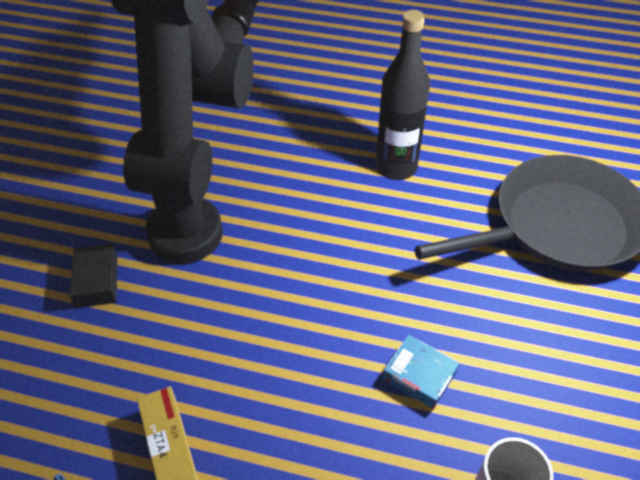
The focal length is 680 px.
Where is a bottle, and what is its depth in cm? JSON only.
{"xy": [403, 105], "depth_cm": 106.9}
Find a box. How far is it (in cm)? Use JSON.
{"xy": [94, 276], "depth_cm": 102.8}
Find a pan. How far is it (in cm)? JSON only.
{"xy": [561, 215], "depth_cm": 113.9}
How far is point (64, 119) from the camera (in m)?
1.304
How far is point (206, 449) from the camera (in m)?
0.892
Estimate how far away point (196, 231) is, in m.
1.074
